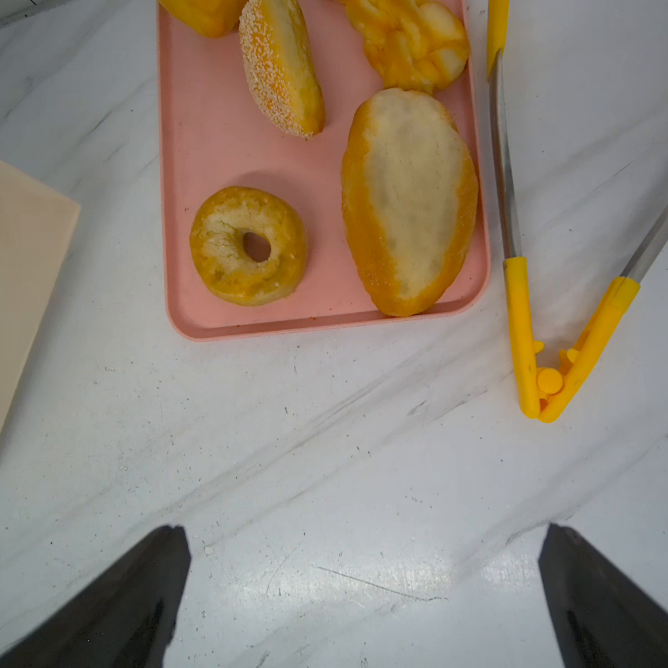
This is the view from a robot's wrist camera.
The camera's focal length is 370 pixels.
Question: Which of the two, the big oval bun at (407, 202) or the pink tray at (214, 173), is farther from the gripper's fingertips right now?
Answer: the pink tray

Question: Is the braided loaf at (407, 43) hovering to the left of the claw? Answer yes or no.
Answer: no

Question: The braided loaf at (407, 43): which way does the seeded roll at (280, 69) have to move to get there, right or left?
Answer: right

